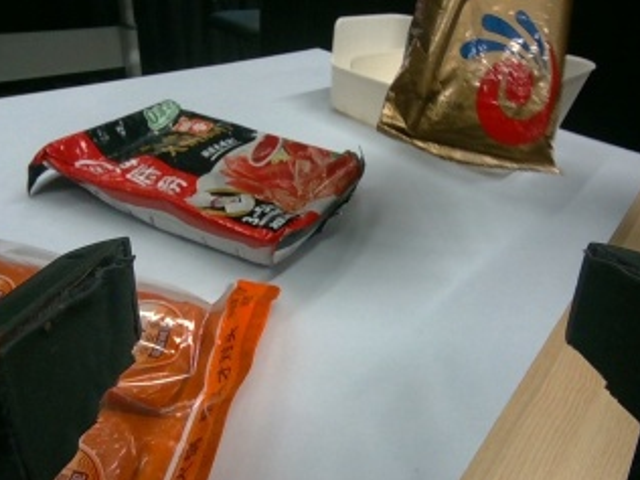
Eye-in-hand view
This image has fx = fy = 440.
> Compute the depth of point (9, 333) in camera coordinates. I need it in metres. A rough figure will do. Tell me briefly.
Looks like 0.05 meters.
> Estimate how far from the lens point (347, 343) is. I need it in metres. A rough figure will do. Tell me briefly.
Looks like 0.22 meters.
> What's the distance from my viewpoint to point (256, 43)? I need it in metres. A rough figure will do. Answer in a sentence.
The camera is 1.63 meters from point (256, 43).
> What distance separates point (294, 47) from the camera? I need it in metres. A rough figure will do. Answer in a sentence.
Its depth is about 1.42 meters.
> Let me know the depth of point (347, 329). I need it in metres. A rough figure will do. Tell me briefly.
Somewhere near 0.23 meters.
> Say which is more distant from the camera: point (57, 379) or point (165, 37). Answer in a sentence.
I think point (165, 37).
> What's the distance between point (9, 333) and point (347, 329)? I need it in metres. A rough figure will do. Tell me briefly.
Roughly 0.19 meters in a straight line.
